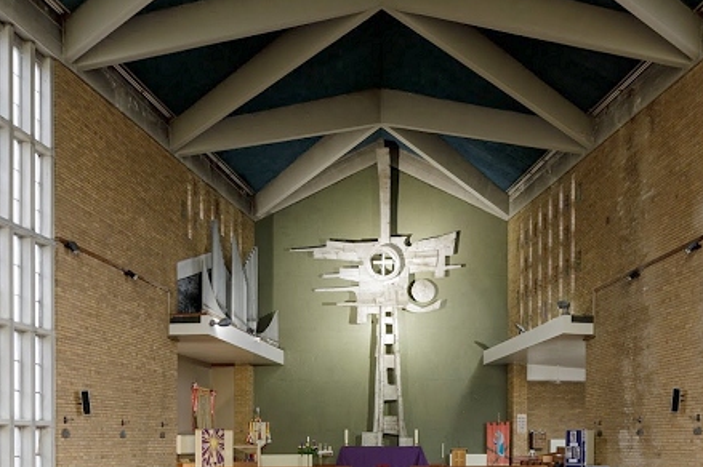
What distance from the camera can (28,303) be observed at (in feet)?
55.8

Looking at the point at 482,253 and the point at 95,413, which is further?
the point at 482,253

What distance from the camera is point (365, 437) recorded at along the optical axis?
1256 inches

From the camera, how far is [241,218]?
31045 mm

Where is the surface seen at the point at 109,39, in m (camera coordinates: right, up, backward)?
(-3.79, 3.05, -18.71)

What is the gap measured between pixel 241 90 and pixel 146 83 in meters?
1.84

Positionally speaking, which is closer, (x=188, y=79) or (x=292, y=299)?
(x=188, y=79)

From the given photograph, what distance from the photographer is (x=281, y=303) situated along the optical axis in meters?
33.0

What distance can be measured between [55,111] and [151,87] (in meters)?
4.15

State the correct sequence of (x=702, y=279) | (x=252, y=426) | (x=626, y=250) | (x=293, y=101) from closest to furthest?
(x=702, y=279)
(x=626, y=250)
(x=293, y=101)
(x=252, y=426)

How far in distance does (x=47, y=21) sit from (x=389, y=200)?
16.4m

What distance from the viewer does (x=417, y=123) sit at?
85.0 feet

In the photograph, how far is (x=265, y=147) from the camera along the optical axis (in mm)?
28687

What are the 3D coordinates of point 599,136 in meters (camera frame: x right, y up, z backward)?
(4.86, 1.90, -23.00)

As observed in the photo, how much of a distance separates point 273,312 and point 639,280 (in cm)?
1434

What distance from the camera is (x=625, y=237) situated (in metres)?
21.5

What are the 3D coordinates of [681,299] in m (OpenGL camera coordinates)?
(5.28, -1.06, -18.70)

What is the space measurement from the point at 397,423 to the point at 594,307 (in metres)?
9.99

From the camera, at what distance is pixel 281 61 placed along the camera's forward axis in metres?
21.9

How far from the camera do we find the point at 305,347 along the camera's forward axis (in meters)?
32.9

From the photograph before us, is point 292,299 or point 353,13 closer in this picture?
point 353,13

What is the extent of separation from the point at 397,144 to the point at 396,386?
21.7ft

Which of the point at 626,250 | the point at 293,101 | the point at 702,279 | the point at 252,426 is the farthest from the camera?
the point at 252,426
